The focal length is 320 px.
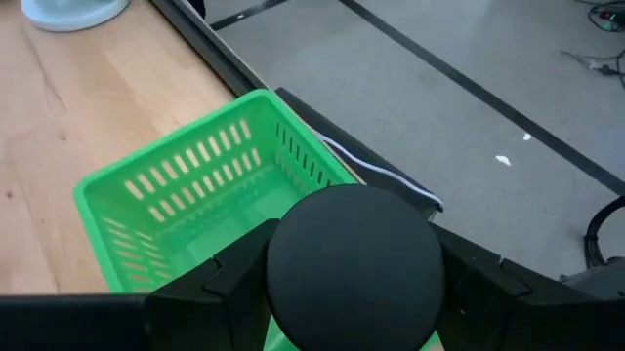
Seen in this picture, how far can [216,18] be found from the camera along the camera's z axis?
1.667 meters

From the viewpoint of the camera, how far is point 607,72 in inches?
55.02

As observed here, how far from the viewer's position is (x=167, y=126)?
0.239 meters

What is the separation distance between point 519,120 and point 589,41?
2.257 feet

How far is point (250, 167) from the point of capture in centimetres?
20.2

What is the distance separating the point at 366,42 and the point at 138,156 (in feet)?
5.093

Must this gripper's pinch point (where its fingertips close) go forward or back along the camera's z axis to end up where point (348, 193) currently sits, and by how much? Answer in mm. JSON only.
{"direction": "back", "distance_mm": 28}

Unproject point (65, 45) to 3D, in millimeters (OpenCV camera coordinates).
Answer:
(-232, -123, 291)

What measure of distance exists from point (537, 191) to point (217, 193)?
4.056 feet

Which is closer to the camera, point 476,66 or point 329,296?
point 329,296

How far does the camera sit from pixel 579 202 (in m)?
1.081

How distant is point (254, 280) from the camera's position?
0.074 m

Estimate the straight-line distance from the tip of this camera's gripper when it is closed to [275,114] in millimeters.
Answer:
90

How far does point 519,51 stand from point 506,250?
1.020 meters

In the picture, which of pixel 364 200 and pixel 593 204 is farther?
pixel 593 204

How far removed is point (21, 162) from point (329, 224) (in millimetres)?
261

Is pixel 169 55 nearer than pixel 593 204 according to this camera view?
Yes

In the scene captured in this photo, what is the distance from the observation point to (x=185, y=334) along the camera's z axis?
0.144 ft

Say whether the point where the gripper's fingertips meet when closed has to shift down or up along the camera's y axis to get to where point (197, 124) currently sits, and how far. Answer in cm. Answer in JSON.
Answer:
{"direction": "up", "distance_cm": 4.6}

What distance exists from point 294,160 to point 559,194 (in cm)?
126.1

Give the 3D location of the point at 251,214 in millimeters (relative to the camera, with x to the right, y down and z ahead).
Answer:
(-40, 23, 198)

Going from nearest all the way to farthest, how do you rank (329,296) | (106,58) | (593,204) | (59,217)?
(329,296) → (59,217) → (106,58) → (593,204)

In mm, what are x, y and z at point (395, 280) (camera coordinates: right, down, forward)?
(18, 24, 72)

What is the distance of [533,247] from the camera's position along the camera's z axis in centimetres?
100.1

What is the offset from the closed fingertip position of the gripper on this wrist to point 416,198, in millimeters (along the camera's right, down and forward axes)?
(169, 19, 449)

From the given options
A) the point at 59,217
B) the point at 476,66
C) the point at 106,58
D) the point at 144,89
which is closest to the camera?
the point at 59,217

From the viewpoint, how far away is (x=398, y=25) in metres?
1.586
